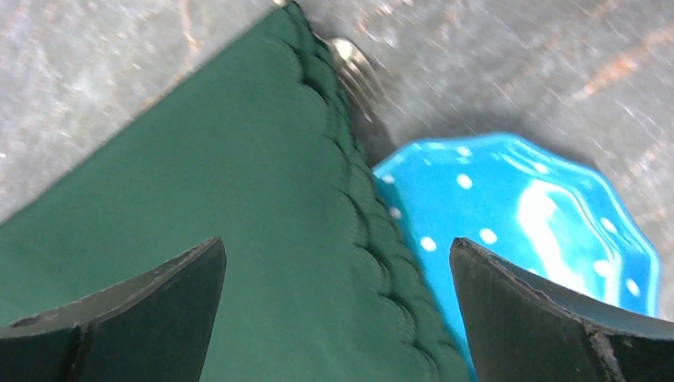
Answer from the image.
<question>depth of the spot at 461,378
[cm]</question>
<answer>25.9</answer>
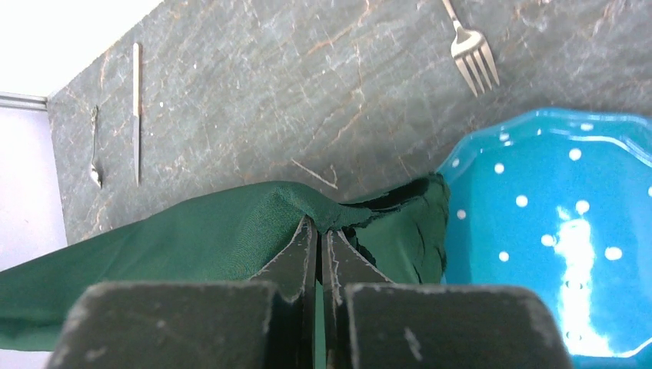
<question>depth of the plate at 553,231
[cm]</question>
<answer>24.1</answer>
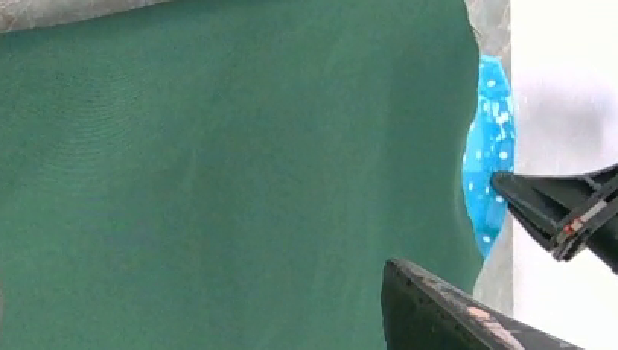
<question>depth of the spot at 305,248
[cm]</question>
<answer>42.3</answer>
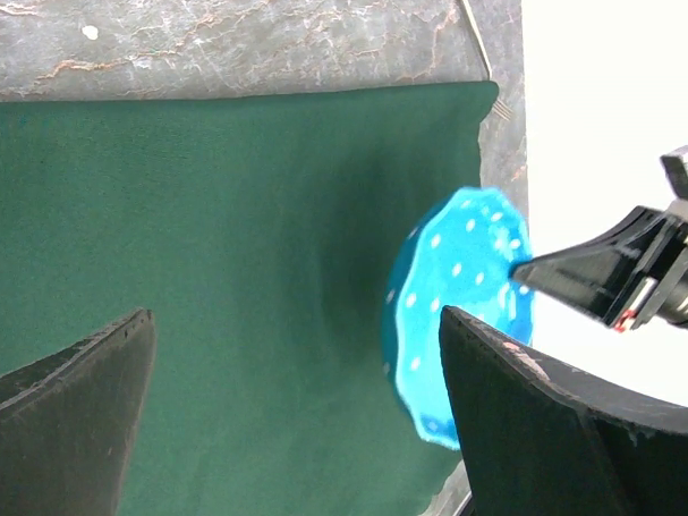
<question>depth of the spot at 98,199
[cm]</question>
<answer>22.5</answer>
